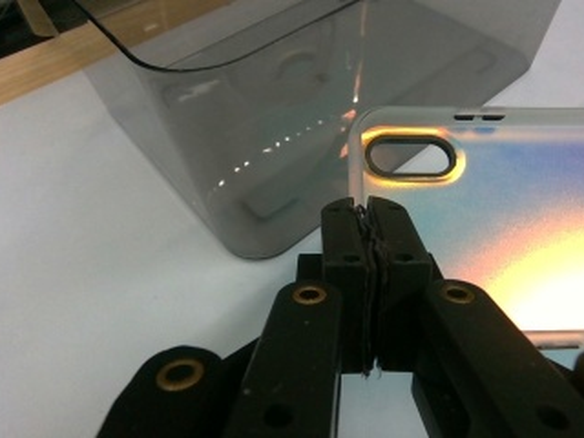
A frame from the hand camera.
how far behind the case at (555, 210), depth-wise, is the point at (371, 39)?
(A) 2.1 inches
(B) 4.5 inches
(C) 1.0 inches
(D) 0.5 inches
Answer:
C
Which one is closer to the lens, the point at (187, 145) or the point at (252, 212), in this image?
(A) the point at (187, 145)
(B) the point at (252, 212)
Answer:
A
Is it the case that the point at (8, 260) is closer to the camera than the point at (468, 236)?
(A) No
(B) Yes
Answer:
A
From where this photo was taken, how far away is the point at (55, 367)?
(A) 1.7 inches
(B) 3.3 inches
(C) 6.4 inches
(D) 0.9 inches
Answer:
C
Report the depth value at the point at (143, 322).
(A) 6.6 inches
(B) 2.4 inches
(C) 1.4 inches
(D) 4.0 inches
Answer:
A
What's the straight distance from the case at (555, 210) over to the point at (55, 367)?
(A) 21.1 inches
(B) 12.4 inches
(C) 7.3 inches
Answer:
C
